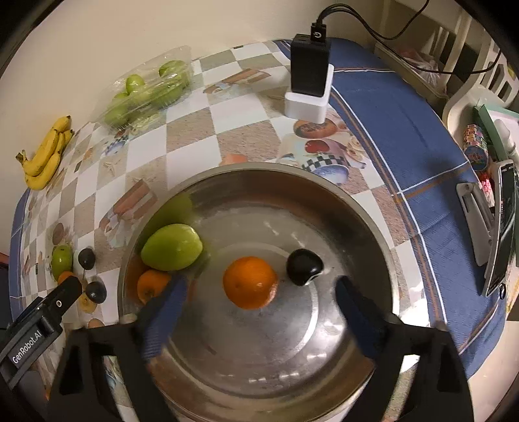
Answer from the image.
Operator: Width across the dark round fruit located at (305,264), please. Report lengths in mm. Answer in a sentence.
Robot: The dark round fruit located at (305,264) measures 27 mm across.
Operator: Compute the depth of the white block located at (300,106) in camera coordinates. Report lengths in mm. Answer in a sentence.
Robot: Along the camera's viewing axis, the white block located at (300,106) is 190 mm out.
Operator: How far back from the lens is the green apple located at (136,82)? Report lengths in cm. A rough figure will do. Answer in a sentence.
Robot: In camera coordinates, the green apple located at (136,82) has a depth of 25 cm.
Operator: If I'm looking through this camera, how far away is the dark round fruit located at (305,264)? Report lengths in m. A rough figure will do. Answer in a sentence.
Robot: Along the camera's viewing axis, the dark round fruit located at (305,264) is 0.14 m out.
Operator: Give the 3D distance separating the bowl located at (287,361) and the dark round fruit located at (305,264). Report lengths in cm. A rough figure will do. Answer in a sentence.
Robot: distance from the bowl located at (287,361) to the dark round fruit located at (305,264) is roughly 9 cm
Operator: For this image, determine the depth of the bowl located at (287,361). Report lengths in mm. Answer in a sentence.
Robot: From the viewpoint of this photo, the bowl located at (287,361) is 139 mm away.
